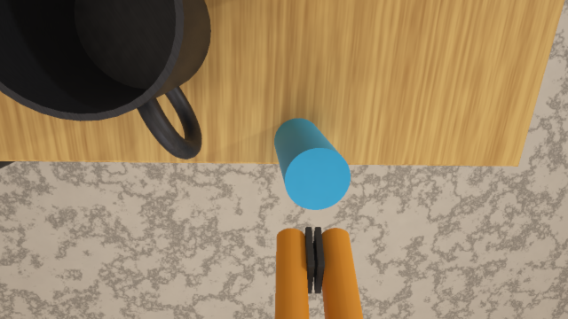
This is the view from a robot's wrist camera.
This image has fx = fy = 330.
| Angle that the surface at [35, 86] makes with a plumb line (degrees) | 0 deg |
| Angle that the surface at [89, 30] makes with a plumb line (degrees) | 90 deg |
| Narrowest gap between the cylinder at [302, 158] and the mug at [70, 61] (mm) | 46 millimeters |
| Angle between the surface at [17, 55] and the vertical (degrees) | 0 deg |
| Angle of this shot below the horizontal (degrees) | 71 deg |
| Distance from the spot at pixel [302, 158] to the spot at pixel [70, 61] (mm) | 140 millimeters |
